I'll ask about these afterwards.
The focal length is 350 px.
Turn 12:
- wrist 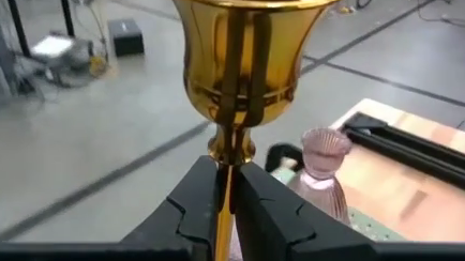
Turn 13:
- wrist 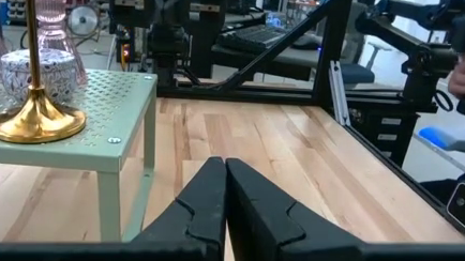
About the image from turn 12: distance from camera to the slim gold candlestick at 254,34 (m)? approximately 0.07 metres
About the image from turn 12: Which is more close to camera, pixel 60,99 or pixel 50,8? pixel 60,99
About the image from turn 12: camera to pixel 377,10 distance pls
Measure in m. approximately 4.09 metres
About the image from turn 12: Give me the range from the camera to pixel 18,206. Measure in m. approximately 1.55 metres
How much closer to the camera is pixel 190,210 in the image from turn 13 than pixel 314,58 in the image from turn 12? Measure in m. 2.91 metres
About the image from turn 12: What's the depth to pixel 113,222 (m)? approximately 1.51 metres
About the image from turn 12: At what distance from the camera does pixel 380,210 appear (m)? approximately 0.52 metres
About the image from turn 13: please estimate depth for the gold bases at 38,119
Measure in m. approximately 0.21 metres
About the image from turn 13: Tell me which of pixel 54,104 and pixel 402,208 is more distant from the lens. pixel 402,208
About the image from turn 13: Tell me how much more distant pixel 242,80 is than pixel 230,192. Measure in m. approximately 0.61 metres
